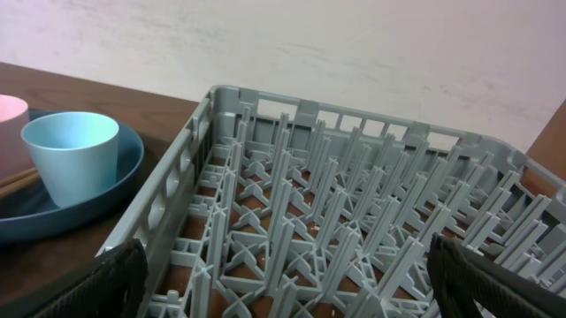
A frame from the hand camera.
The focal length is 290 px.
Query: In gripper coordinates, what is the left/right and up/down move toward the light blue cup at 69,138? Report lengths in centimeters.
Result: 21.8 centimeters left; 3.2 centimeters down
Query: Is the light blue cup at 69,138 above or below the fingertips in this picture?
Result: above
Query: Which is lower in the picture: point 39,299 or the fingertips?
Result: point 39,299
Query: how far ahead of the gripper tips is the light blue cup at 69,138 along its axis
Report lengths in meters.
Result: 0.200 meters
